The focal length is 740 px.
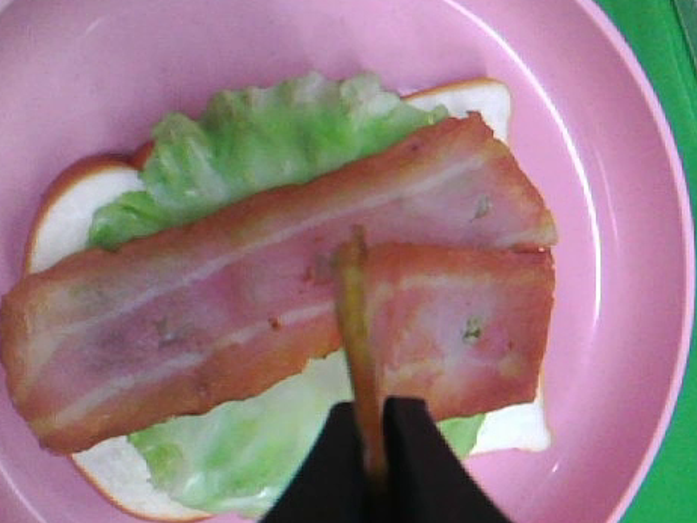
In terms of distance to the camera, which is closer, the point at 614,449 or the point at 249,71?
the point at 249,71

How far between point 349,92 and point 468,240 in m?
0.048

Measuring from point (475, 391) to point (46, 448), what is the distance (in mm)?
105

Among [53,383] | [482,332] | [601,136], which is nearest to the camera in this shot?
[53,383]

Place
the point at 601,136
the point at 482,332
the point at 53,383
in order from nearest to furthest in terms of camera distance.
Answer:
the point at 53,383, the point at 482,332, the point at 601,136

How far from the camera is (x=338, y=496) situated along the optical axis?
87mm

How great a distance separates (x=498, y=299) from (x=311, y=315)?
0.163 feet

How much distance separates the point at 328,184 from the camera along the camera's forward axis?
0.182 meters

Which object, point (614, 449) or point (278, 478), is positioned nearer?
point (278, 478)

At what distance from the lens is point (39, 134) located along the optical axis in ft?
0.596

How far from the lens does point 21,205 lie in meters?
0.183

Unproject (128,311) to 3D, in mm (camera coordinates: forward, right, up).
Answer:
(173, -50, -11)

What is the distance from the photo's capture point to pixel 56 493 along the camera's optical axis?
0.620 ft

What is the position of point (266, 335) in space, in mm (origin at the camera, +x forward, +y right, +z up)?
(180, -20, -18)

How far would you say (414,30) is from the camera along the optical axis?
8.09 inches

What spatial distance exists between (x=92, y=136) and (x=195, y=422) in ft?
0.246

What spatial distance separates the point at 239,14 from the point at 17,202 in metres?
0.072

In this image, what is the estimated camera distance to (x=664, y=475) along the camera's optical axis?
25.6cm

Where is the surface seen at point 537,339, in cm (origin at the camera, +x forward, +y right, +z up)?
(19.9, 5.1, -2.1)

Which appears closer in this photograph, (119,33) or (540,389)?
(119,33)

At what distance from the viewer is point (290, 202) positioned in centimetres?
18.0

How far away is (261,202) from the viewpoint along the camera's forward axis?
179 mm

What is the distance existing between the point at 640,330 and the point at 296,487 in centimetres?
16.3
